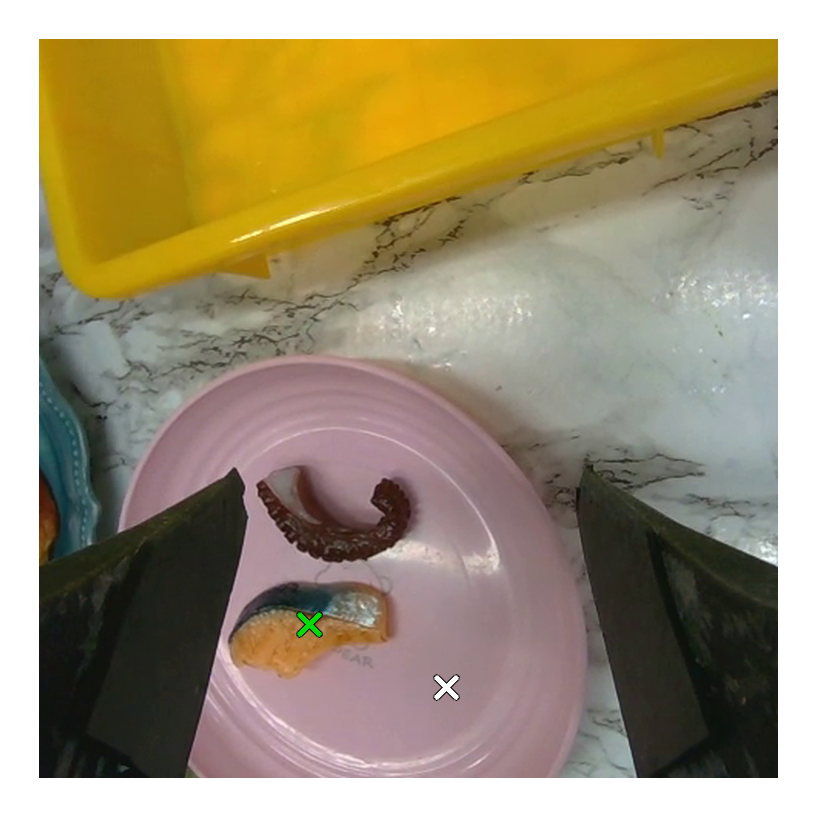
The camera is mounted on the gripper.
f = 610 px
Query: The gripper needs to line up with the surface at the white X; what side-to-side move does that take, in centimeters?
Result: 1.1 to the right
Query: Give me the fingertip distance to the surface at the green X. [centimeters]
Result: 12.5
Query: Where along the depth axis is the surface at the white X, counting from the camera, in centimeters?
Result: 23.9
